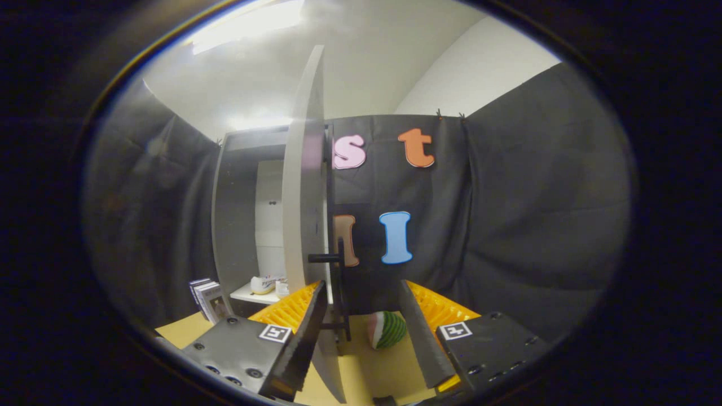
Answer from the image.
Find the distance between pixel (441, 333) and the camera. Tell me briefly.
6.4 cm or so.

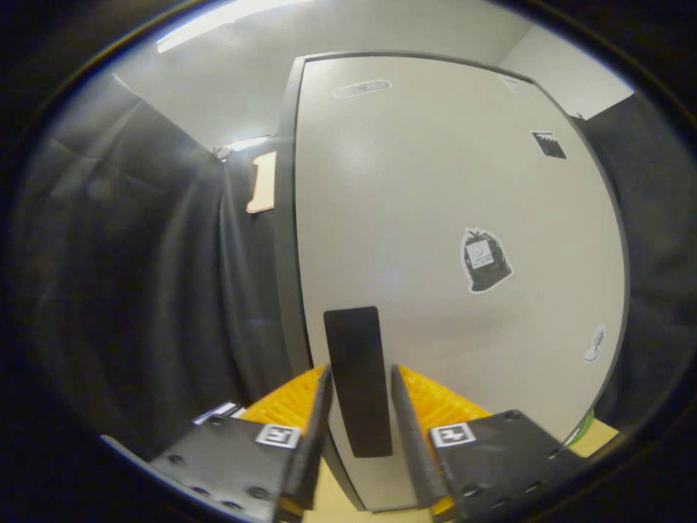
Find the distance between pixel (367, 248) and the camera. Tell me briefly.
14.6 cm or so.

